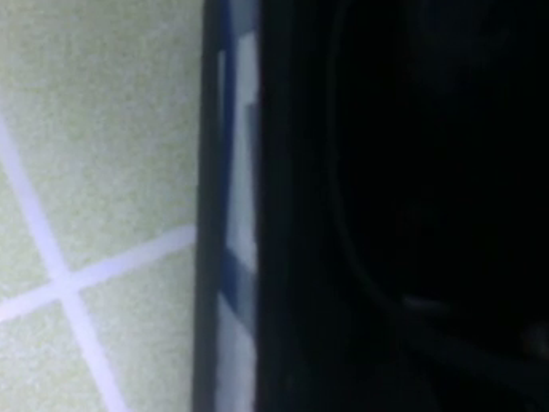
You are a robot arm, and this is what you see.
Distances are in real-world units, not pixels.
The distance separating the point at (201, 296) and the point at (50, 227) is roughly 2.4 centimetres.
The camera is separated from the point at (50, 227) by 13.6 centimetres.
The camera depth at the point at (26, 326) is 13.6 centimetres.
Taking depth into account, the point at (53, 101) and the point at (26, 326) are 3.2 centimetres apart.
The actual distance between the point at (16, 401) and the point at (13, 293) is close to 1.6 centimetres.
